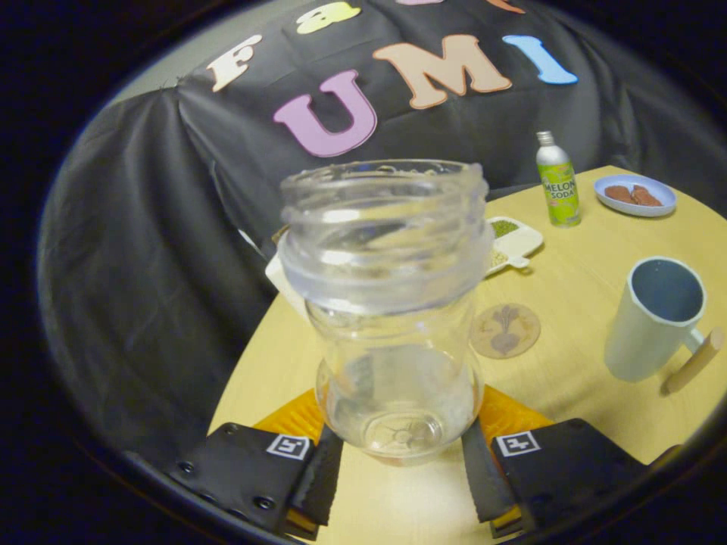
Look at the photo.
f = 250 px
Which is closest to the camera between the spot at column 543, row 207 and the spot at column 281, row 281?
spot at column 281, row 281
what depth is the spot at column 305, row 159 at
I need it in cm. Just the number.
69.3
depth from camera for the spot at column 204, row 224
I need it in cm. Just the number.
66.4
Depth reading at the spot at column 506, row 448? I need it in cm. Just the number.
5.1
